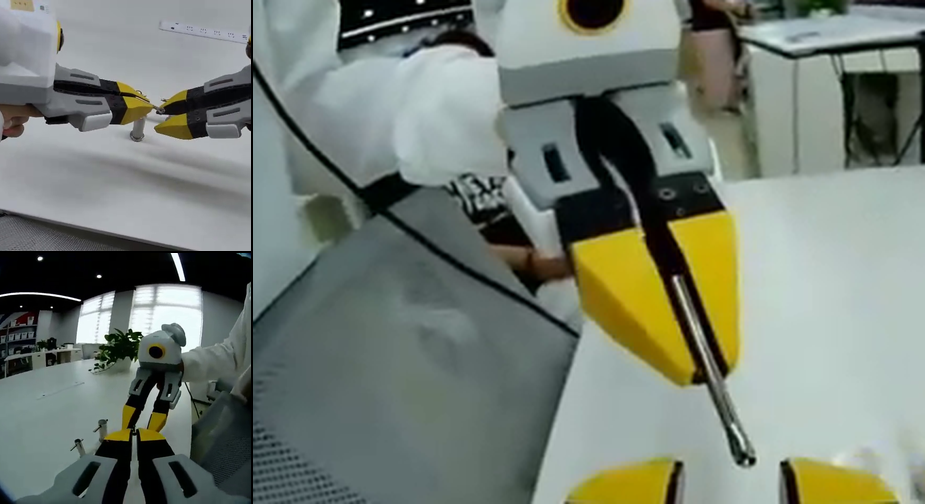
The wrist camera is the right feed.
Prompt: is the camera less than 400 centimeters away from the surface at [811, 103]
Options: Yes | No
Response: Yes

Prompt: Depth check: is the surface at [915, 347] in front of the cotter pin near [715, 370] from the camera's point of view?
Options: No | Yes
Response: No

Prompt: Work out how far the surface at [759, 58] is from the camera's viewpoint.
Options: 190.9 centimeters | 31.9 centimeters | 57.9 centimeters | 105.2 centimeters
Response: 190.9 centimeters

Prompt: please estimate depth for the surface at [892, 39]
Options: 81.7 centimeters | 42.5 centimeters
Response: 42.5 centimeters

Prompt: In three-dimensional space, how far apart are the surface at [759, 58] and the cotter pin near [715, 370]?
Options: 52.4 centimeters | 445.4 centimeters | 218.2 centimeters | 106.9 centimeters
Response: 218.2 centimeters

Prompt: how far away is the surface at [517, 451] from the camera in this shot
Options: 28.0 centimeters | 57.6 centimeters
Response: 28.0 centimeters

